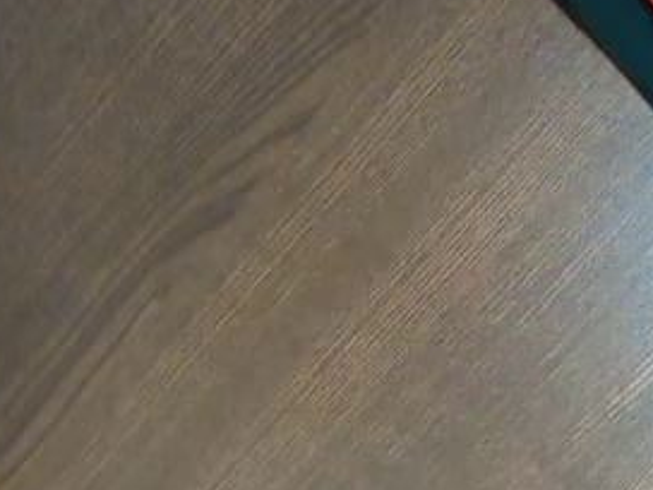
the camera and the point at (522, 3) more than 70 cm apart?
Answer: Nope
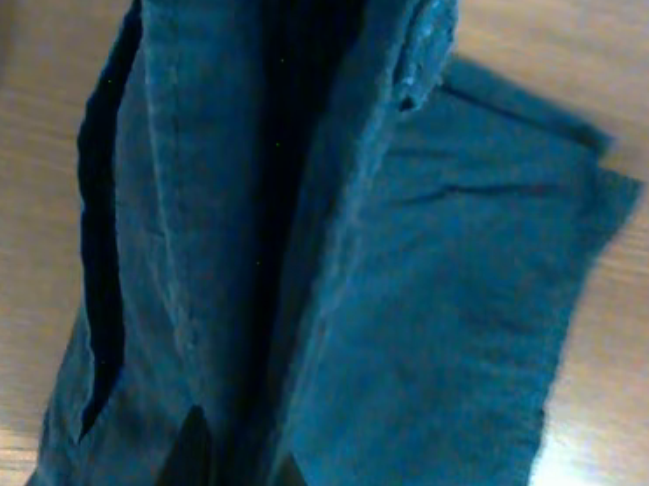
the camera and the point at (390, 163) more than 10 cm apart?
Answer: Yep
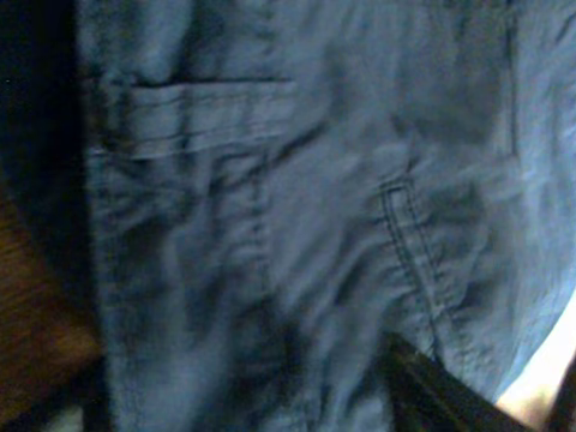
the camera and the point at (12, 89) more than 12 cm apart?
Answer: Nope
